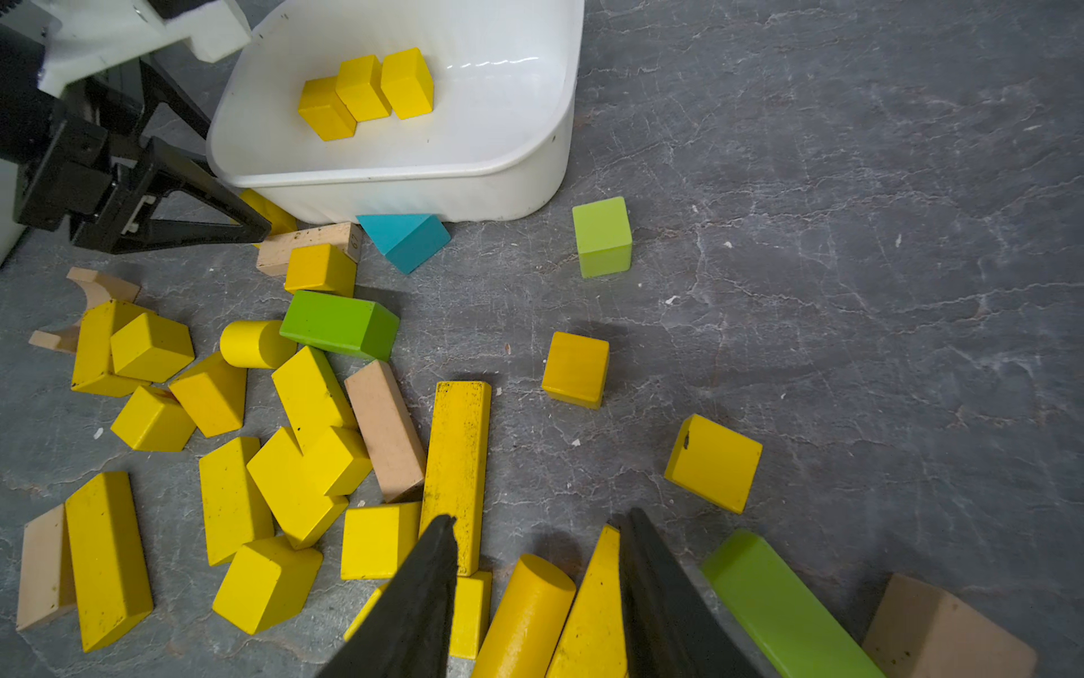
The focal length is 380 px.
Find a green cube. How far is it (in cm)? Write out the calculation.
Location: (604, 231)
Endpoints: (576, 241), (631, 232)
Apparent size = sqrt((631 - 576)^2 + (241 - 232)^2) = 56 px
Real size: about 3.0 cm
Distance from the camera = focal length * real size / apparent size = 380 * 3.0 / 56 = 20.4 cm
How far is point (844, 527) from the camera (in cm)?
17.7
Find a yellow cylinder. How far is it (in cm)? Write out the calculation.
Location: (528, 620)
Endpoints: (496, 613), (558, 638)
Apparent size = sqrt((558 - 496)^2 + (638 - 613)^2) = 67 px
Real size: about 3.0 cm
Distance from the camera = focal length * real size / apparent size = 380 * 3.0 / 67 = 17.0 cm
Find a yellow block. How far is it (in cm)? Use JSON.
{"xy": [114, 603], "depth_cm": 21.7}
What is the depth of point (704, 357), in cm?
21.2
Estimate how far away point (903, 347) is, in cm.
19.5
